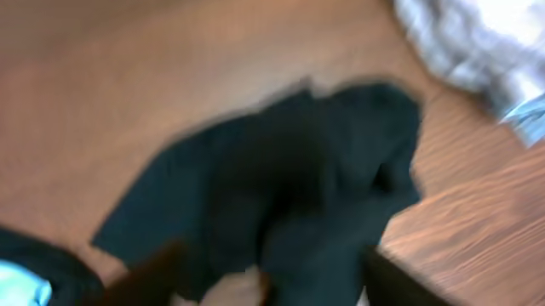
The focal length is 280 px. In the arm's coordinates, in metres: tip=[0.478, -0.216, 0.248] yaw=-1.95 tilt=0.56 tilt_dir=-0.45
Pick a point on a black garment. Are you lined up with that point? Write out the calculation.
Black garment: at (278, 189)
Spot straight below the gripper: (263, 201)
Error right in the image: about 0.018 m
Error up in the image: about 0.015 m
Image right, in the arm's axes = (cos(yaw), sin(yaw)) = (cos(-1.95), sin(-1.95)) = (-0.370, -0.929)
Image up, in the arm's axes = (-sin(yaw), cos(yaw)) = (0.929, -0.370)
Move = error right * image right + error up * image up = 0.018 * (-0.370, -0.929) + 0.015 * (0.929, -0.370) = (0.007, -0.022) m
New position = tip + move = (0.478, -0.216) + (0.007, -0.022) = (0.485, -0.238) m
Distance to move = sqrt(0.007^2 + (-0.022)^2) = 0.023 m
Lined up (within 0.02 m)? 0.023 >= 0.02, so no
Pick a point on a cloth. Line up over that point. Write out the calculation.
Cloth: at (478, 37)
Spot straight below the gripper: (263, 201)
Error right in the image: about 0.232 m
Error up in the image: about 0.183 m
Image right, in the arm's axes = (cos(yaw), sin(yaw)) = (cos(-1.95), sin(-1.95)) = (-0.370, -0.929)
Image up, in the arm's axes = (-sin(yaw), cos(yaw)) = (0.929, -0.370)
Move = error right * image right + error up * image up = 0.232 * (-0.370, -0.929) + 0.183 * (0.929, -0.370) = (0.084, -0.283) m
New position = tip + move = (0.478, -0.216) + (0.084, -0.283) = (0.562, -0.499) m
Distance to move = sqrt(0.084^2 + (-0.283)^2) = 0.295 m
Lined up before the move (within 0.02 m)? 0.295 >= 0.02, so no
